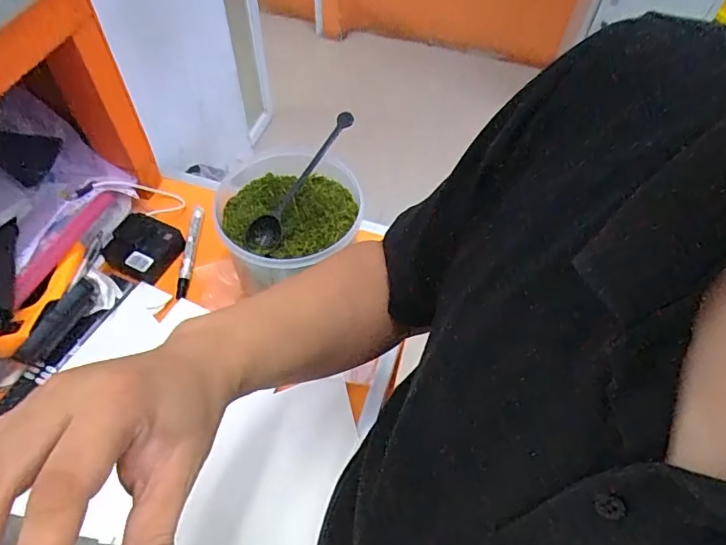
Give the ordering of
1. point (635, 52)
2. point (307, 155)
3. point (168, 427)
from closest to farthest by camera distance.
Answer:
1. point (168, 427)
2. point (635, 52)
3. point (307, 155)

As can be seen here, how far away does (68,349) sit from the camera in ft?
1.853

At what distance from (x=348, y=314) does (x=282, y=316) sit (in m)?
0.056

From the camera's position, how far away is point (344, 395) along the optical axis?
0.567m

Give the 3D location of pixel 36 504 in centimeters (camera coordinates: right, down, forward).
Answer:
(-11.4, 8.1, 17.5)

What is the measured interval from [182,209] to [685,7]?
1863 millimetres

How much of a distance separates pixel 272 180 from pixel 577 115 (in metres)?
0.393

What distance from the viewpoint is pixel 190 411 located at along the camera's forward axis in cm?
23.6

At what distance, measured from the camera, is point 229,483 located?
51.9 cm

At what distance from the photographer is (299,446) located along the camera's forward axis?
1.809 feet

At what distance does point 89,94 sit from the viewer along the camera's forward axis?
1.866 ft

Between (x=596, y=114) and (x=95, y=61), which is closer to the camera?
(x=596, y=114)

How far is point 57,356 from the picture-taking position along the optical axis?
0.560m

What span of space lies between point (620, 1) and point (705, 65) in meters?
1.772

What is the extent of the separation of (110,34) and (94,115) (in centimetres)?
59.7

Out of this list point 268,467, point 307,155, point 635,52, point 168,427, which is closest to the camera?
point 168,427

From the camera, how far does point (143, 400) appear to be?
0.212 metres

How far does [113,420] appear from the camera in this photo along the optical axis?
0.652ft

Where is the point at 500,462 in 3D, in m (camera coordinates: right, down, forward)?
(0.102, 0.142, 0.374)

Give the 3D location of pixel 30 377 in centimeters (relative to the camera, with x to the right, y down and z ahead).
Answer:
(-36.6, 11.5, 55.2)

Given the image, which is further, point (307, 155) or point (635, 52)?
point (307, 155)

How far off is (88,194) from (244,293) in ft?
0.755

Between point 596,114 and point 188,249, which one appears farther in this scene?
point 188,249
